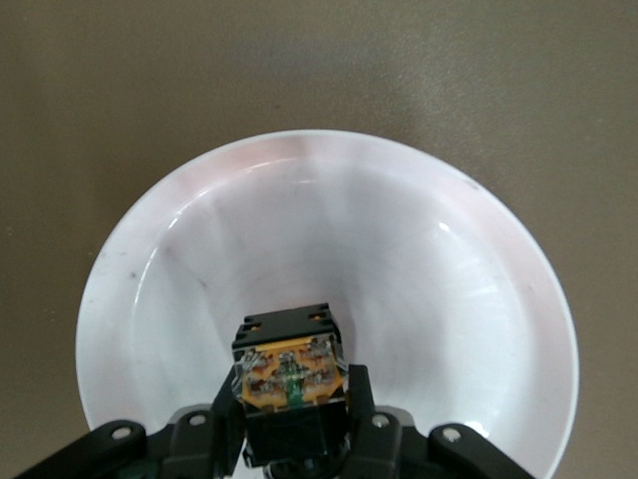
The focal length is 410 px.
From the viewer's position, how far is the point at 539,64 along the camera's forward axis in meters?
0.140

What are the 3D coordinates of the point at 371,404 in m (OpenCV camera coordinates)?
(0.016, 0.052, 0.128)

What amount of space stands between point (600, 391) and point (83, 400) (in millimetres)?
207

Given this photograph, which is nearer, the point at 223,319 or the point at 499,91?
the point at 499,91

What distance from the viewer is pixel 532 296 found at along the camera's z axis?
5.67 inches

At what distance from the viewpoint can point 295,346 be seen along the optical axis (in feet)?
0.407

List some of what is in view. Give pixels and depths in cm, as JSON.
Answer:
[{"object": "orange switch", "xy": [286, 375], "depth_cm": 12.3}, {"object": "pink plate", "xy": [464, 302], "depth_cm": 15.2}]

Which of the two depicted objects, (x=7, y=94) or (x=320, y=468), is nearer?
(x=320, y=468)

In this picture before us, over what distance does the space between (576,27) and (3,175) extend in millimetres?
226

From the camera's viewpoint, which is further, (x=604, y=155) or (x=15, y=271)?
(x=15, y=271)

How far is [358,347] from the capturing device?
16.2 cm

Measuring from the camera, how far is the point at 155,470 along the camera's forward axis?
0.344 ft

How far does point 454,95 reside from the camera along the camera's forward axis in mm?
145

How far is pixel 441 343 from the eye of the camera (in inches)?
6.20

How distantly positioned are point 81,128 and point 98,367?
0.315 ft

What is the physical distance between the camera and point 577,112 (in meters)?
0.142

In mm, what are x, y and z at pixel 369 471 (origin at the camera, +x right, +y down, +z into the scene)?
(11, 52, 90)

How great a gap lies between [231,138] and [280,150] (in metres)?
0.025
